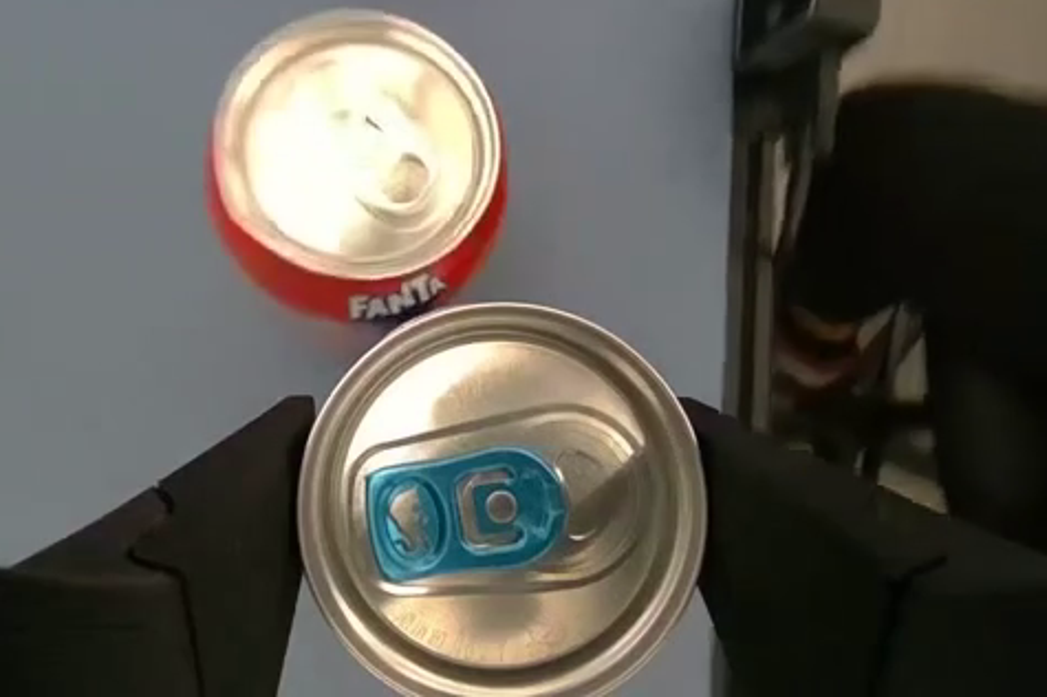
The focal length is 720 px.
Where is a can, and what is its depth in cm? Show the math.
Position in the image: (503, 501)
Opposite edges: (298, 500), (704, 500)
Apparent size = 704 − 298 = 406 px
Physical size ≈ 4.8 cm
Distance from the camera = focal length × physical size / apparent size = 720 × 4.8 / 406 = 8.5 cm
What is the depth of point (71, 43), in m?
0.244
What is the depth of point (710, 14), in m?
0.286
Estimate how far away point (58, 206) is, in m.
0.234
